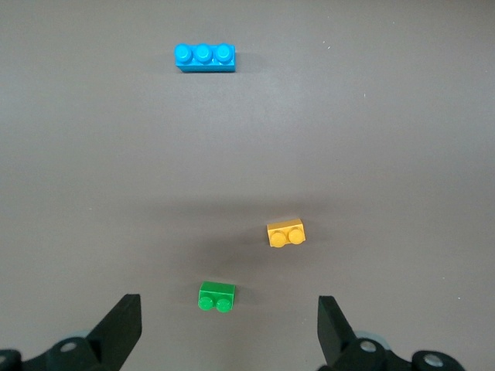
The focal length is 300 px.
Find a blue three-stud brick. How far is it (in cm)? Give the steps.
Location: (203, 57)
Edges: (175, 57), (234, 57)
Span in pixels = 234 - 175 = 59 px
Physical span ≈ 9.1 cm
Distance from the camera = focal length · physical span / span in pixels = 300 · 9.1 / 59 = 46.3 cm
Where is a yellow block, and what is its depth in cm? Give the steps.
Location: (284, 232)
Edges: (268, 236), (303, 230)
Span in pixels = √((303 - 268)² + (236 - 230)²) = 36 px
Physical span ≈ 6.0 cm
Distance from the camera = focal length · physical span / span in pixels = 300 · 6.0 / 36 = 50.0 cm
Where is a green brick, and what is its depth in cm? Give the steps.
Location: (215, 294)
Edges: (198, 295), (234, 299)
Span in pixels = √((234 - 198)² + (299 - 295)²) = 36 px
Physical span ≈ 6.4 cm
Distance from the camera = focal length · physical span / span in pixels = 300 · 6.4 / 36 = 53.3 cm
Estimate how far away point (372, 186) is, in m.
0.54
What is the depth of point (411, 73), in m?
0.51
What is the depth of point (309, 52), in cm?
50.8
